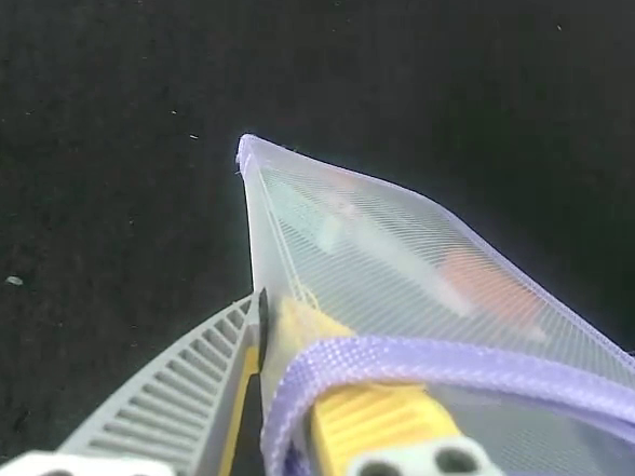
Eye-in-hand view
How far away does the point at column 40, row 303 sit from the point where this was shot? The camera is 26.6 centimeters from the point at column 40, row 303.
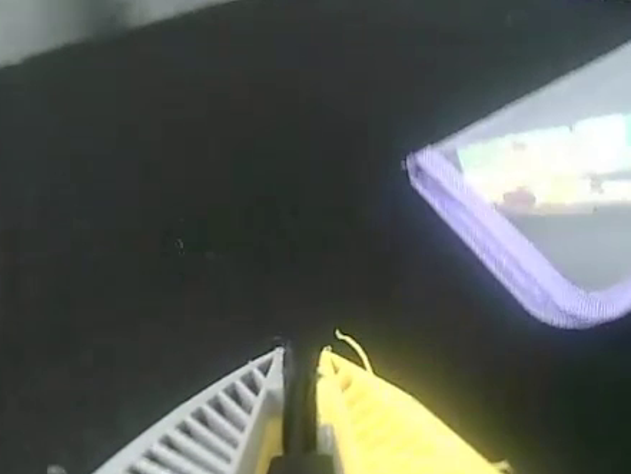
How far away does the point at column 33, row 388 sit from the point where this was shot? The camera is 30.7 centimeters from the point at column 33, row 388.
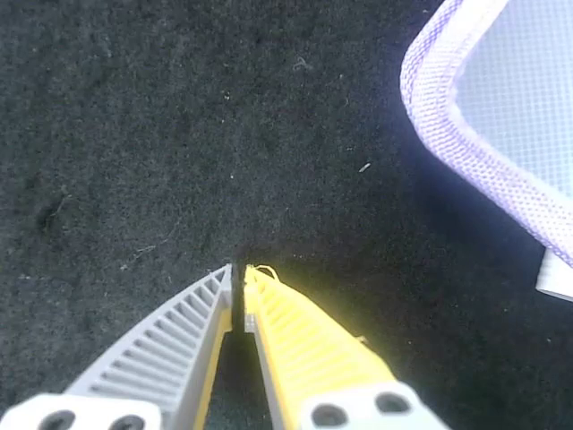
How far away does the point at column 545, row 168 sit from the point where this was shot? The camera is 14.4 centimeters from the point at column 545, row 168.
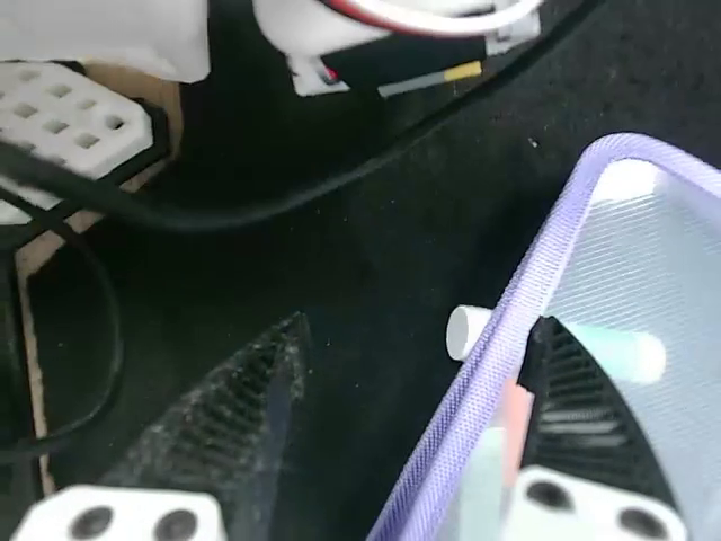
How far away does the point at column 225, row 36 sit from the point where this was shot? The camera is 18.2 centimeters from the point at column 225, row 36.
